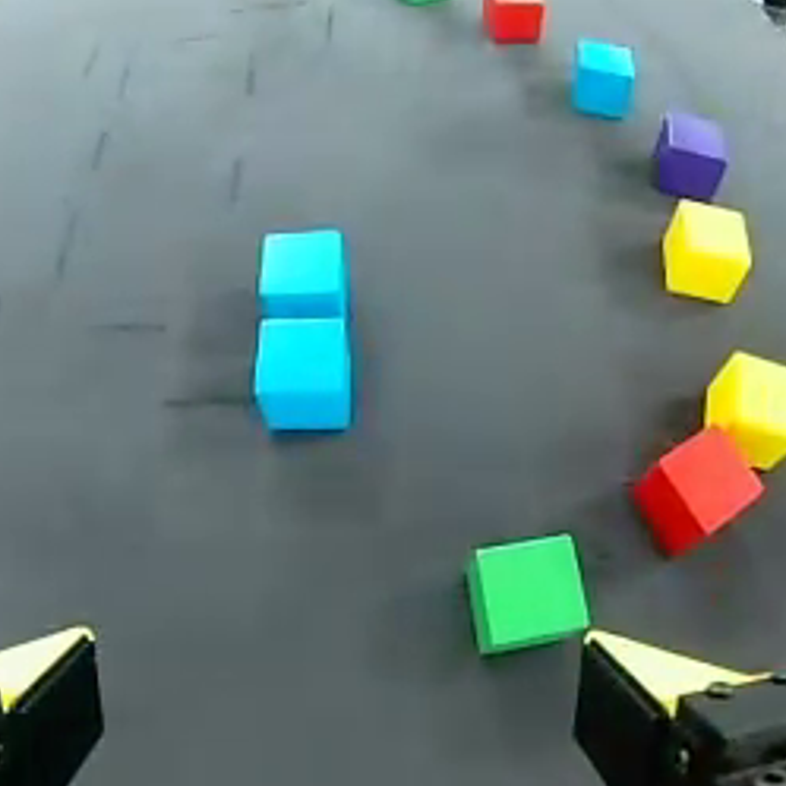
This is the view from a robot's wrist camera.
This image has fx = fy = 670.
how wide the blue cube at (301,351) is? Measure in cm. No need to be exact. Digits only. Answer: 3
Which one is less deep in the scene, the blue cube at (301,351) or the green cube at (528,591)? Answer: green cube
